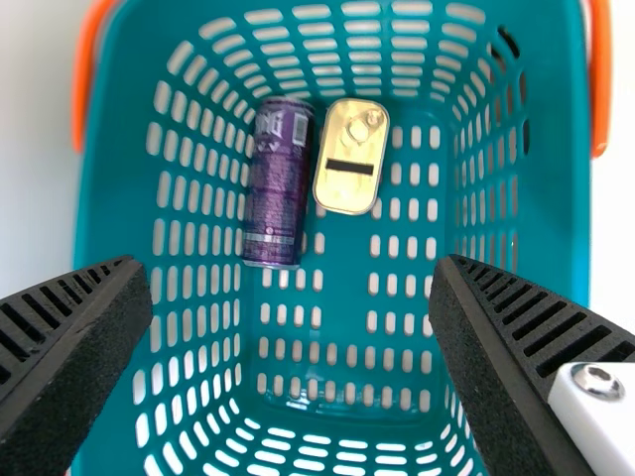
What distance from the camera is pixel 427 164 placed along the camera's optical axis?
1.234 ft

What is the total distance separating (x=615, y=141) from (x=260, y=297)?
31.7cm

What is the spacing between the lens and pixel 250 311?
39.5 centimetres

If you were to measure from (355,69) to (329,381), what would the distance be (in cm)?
29.1

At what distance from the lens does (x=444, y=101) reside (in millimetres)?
346

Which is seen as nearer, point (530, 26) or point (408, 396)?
point (530, 26)

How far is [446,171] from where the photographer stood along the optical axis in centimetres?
37.0

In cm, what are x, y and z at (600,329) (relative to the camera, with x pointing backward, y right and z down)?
(-7.8, 5.8, 2.0)

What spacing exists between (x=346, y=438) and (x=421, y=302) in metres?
0.143

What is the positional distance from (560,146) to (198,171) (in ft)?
0.804

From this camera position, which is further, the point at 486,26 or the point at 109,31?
the point at 486,26

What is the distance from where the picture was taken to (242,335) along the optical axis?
383mm

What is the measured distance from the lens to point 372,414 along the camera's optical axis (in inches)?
14.70

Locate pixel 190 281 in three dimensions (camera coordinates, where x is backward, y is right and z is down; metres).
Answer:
(-0.306, -0.100, 0.039)

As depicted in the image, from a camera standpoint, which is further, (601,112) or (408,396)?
(408,396)

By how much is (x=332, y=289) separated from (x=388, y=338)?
72 millimetres

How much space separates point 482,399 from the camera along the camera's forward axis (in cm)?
8.1

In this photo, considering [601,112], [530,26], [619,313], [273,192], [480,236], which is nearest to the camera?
[601,112]

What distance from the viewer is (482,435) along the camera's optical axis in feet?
0.268

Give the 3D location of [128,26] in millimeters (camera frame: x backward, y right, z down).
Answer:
(-226, -112, -121)

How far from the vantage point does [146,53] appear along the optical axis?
245 millimetres

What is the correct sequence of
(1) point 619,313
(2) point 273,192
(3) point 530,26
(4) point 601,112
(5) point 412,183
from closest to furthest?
(4) point 601,112, (3) point 530,26, (1) point 619,313, (2) point 273,192, (5) point 412,183

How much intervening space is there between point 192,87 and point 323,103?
13.2 centimetres
